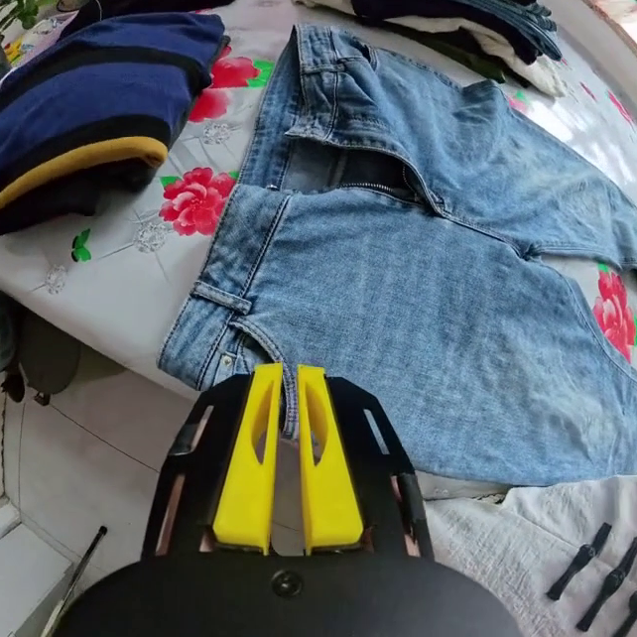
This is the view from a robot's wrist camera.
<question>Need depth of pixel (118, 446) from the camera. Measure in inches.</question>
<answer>About 40.9 inches.</answer>
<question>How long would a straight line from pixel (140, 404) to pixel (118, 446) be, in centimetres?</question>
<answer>About 26.9 centimetres.</answer>
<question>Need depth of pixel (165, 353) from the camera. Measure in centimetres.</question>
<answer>About 21.4 centimetres.</answer>
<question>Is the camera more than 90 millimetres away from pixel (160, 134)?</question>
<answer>Yes.</answer>
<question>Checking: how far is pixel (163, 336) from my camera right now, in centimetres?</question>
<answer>About 26.2 centimetres.</answer>
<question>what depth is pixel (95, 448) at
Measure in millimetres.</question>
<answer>About 1013 millimetres.</answer>
